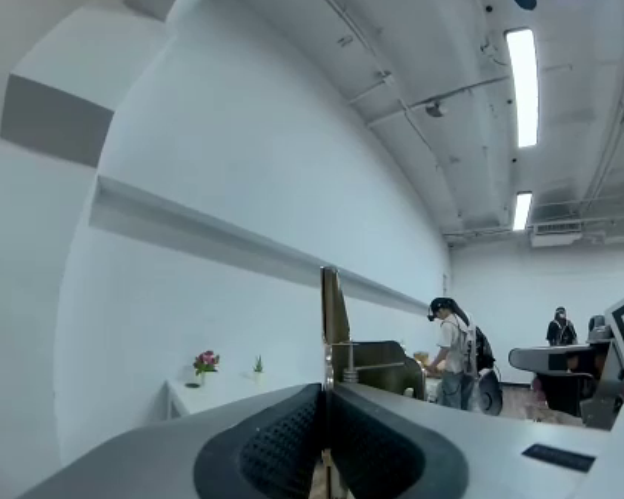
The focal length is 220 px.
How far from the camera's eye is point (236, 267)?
1.168 m

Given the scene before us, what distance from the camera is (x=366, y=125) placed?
2.214 meters

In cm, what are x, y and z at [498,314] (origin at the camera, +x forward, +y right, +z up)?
(375.0, 396.6, -128.8)

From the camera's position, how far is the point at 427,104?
68.33 inches

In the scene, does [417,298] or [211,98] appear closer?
[211,98]

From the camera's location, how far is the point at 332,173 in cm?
164.2

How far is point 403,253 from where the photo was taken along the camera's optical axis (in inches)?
99.63

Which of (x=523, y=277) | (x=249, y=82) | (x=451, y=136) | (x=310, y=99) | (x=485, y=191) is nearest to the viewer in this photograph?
(x=249, y=82)

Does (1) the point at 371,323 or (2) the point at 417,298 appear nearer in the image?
(1) the point at 371,323

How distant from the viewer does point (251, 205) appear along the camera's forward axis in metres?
1.099

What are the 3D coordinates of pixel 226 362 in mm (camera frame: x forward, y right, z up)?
(1037, -455, -577)

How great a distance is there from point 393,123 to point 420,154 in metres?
0.607

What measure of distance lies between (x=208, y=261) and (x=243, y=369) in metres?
0.619

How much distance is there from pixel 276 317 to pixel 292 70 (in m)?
1.767

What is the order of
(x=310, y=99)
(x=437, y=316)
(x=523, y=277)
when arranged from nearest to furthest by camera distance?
(x=310, y=99) < (x=437, y=316) < (x=523, y=277)

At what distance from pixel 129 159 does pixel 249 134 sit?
2.030ft

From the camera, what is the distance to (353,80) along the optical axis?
1799 millimetres

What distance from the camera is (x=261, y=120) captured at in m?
1.209

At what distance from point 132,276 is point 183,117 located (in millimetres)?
726

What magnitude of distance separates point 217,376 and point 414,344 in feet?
10.038

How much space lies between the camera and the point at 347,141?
187.6 centimetres

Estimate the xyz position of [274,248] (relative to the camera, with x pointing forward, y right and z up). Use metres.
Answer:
(1.317, -0.219, 0.011)

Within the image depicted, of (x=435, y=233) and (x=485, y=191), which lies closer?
(x=485, y=191)
